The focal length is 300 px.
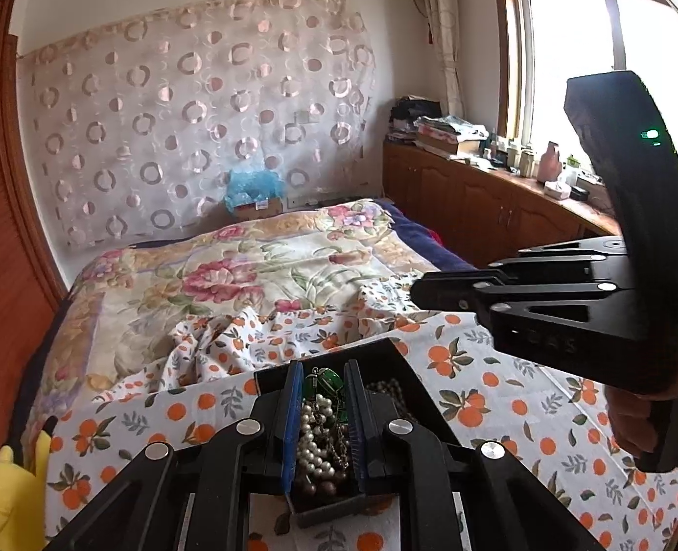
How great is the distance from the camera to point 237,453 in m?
0.062

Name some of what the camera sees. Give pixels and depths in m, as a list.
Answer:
- open black rectangular box [375, 353]: 0.267 m
- orange-printed white cloth [495, 402]: 0.266 m

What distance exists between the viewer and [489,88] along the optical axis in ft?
4.889

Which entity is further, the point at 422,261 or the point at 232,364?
the point at 422,261

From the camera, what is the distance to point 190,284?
940 millimetres

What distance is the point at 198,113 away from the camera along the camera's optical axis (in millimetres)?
1478

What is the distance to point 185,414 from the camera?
249 millimetres

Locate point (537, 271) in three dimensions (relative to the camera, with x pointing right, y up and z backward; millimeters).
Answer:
(109, 4, -139)

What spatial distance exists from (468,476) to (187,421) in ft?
0.896

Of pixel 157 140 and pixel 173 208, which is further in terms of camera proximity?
pixel 173 208

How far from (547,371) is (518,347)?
297 mm

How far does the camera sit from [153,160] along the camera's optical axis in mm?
1483

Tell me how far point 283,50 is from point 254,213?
107.9 centimetres

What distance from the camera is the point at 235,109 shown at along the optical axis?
5.149ft

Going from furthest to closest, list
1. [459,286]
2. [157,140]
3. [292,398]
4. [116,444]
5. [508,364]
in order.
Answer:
1. [157,140]
2. [508,364]
3. [116,444]
4. [459,286]
5. [292,398]

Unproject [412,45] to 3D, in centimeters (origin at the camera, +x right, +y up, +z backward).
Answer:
(57.1, 172.0, -171.5)

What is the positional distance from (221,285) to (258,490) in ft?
3.093

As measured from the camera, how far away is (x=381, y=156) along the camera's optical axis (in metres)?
2.115
